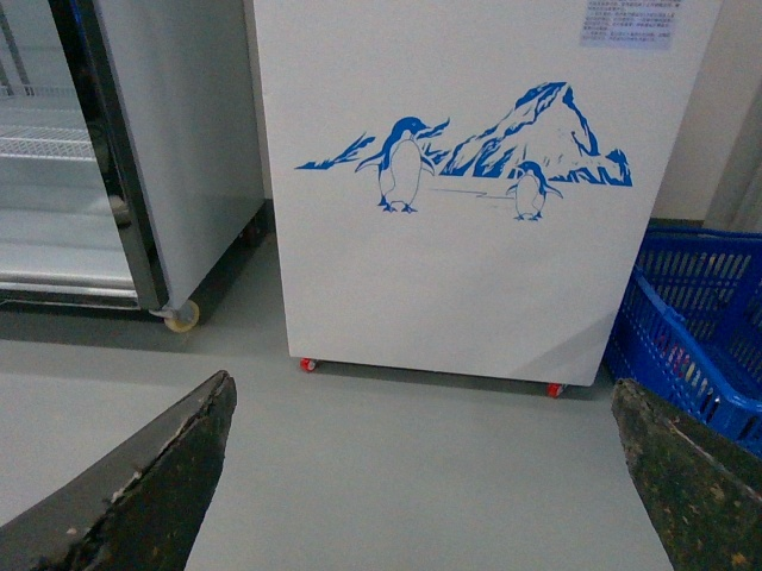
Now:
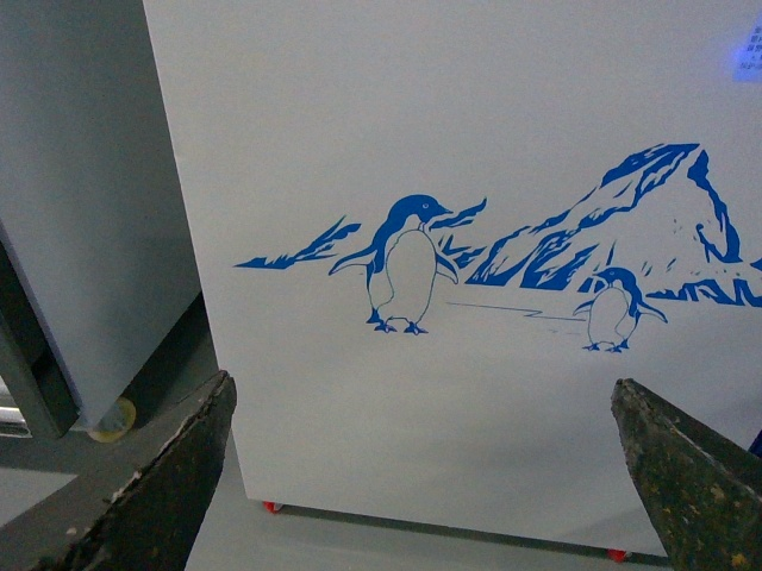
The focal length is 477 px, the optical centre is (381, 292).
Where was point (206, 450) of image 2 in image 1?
on the gripper
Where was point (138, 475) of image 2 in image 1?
on the gripper
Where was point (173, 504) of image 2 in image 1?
on the gripper
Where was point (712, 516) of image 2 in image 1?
on the gripper
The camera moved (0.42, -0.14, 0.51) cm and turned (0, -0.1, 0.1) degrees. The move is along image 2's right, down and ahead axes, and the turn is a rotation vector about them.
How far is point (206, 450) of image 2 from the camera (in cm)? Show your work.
In image 1: it moves with the camera, so can't triangulate
Depth: about 8.6 cm
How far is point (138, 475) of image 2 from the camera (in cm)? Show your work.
In image 1: it moves with the camera, so can't triangulate
Depth: about 6.8 cm
